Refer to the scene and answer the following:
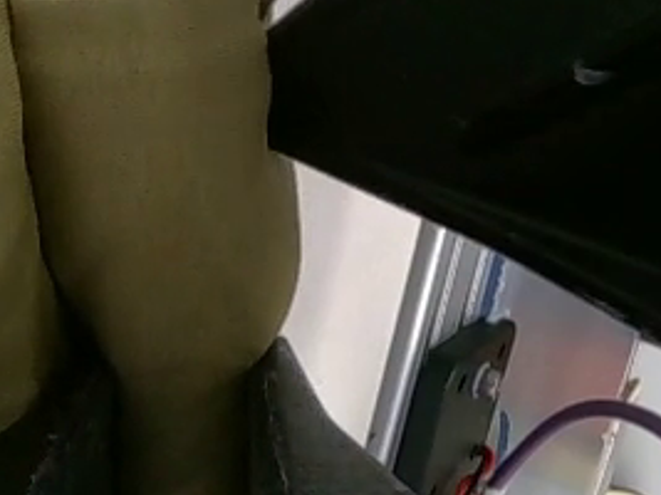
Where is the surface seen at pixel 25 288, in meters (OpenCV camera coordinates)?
(-0.035, 0.005, 0.109)

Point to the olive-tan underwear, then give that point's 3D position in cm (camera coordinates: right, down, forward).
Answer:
(154, 159), at (-2.0, -1.0, 10.6)

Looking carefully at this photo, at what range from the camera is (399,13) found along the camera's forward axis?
0.341ft

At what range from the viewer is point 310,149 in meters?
0.120

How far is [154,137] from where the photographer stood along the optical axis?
0.105 metres

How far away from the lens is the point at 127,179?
10.6 cm

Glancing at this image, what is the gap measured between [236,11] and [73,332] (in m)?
0.046

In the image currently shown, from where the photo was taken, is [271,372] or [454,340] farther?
[454,340]

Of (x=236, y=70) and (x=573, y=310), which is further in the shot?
(x=573, y=310)

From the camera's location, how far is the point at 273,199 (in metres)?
0.121

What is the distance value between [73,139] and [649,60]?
60mm

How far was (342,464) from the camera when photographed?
0.096m

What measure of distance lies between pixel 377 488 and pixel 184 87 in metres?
0.046

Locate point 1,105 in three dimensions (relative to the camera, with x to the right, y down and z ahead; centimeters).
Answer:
(-3.6, -1.5, 10.2)

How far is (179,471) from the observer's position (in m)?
0.125

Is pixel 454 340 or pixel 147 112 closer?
pixel 147 112

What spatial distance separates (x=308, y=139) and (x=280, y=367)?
0.030 meters

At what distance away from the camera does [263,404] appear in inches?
4.48
